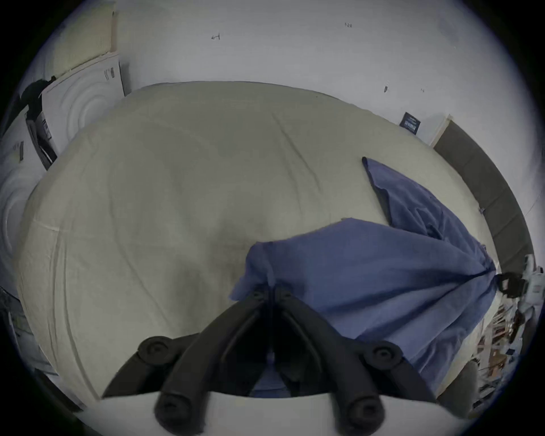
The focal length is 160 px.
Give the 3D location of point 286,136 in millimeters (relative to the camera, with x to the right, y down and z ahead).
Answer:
(24, -148, 264)

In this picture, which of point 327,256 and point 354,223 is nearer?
point 327,256

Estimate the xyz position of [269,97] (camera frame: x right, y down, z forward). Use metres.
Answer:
(-0.012, -0.392, 0.425)

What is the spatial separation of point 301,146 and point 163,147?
232 mm

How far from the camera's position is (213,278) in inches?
4.93

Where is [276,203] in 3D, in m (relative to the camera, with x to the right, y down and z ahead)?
(0.004, -0.017, 0.177)

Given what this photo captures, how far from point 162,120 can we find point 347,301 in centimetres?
46.1

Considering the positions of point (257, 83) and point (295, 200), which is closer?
point (295, 200)

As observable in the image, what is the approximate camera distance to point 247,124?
27.1 cm

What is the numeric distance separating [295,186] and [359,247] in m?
0.10

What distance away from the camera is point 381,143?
37.0 centimetres

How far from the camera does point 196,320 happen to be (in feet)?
0.34

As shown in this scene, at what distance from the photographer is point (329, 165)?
23.6 centimetres

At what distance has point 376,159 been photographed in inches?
11.56

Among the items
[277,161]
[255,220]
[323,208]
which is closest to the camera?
[255,220]

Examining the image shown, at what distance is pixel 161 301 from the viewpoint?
104mm

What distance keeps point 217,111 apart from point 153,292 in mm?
364

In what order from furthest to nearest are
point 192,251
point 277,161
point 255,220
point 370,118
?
point 370,118 → point 277,161 → point 255,220 → point 192,251

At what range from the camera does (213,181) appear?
0.18m

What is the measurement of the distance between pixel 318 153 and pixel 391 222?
0.527ft

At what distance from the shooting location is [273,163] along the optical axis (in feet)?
0.70

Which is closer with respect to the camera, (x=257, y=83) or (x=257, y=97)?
(x=257, y=97)

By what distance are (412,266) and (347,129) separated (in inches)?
14.38
